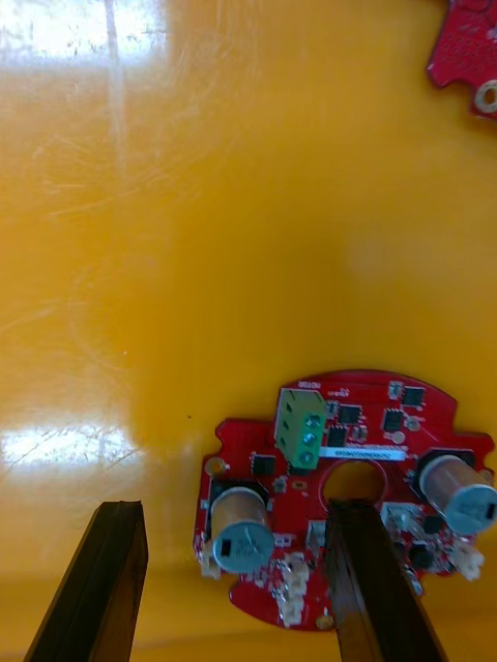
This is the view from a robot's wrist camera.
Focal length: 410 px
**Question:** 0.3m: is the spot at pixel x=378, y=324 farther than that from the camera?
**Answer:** No

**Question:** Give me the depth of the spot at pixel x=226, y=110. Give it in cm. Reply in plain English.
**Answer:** In this image, the depth of the spot at pixel x=226, y=110 is roughly 8.8cm.

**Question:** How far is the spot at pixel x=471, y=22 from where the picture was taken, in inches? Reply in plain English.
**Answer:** The z-distance from the camera to the spot at pixel x=471, y=22 is 3.2in.

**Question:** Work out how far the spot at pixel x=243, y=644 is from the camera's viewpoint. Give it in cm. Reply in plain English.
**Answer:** The spot at pixel x=243, y=644 appears at a camera distance of 15.1cm.

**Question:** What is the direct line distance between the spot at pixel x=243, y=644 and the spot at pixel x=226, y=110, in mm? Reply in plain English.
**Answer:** The direct distance between the spot at pixel x=243, y=644 and the spot at pixel x=226, y=110 works out to 179mm.

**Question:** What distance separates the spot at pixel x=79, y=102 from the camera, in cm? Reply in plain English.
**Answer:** Looking through the camera, the spot at pixel x=79, y=102 is about 8.6cm away.

